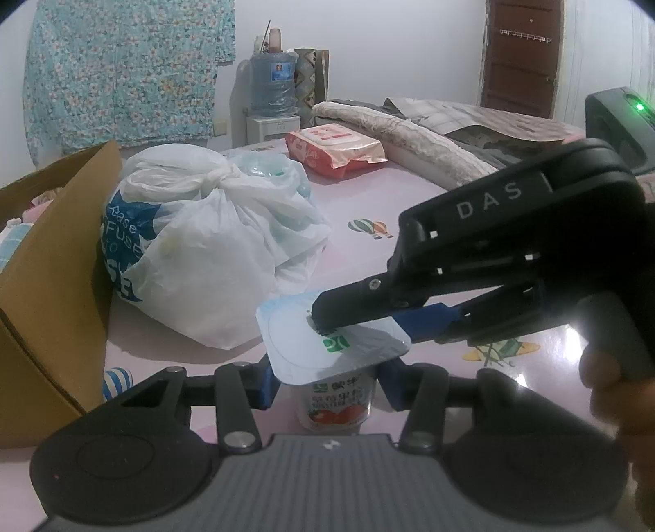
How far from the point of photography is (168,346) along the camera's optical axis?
0.702 feet

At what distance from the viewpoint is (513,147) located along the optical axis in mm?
555

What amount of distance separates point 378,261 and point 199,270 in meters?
0.167

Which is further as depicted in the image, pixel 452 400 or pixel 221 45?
pixel 221 45

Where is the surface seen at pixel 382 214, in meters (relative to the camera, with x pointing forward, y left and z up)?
(0.373, -0.061, 0.082)

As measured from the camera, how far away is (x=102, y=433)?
0.051 meters

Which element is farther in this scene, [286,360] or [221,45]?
[221,45]

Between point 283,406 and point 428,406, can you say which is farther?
point 283,406

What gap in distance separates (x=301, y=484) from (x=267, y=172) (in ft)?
0.841

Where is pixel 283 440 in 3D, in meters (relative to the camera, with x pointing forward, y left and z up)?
(0.062, 0.011, -0.036)

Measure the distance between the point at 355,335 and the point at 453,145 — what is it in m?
0.420

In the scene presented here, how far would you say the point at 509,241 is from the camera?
0.274ft

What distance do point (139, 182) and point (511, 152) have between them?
0.687 metres

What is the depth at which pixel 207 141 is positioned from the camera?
5.292 ft

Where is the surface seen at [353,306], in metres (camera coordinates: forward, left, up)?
(0.120, -0.008, -0.010)

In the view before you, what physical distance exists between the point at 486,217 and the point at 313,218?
210 mm

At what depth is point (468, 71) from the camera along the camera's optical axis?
2.025 meters

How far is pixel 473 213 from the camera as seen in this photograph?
8.5 centimetres

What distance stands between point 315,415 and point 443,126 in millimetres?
613

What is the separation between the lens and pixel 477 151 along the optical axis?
1.652ft

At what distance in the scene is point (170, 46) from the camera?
115.2 centimetres

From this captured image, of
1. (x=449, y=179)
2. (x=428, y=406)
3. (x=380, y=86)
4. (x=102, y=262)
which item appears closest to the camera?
(x=428, y=406)

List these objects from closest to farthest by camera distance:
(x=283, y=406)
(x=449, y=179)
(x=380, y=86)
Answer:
(x=283, y=406), (x=449, y=179), (x=380, y=86)
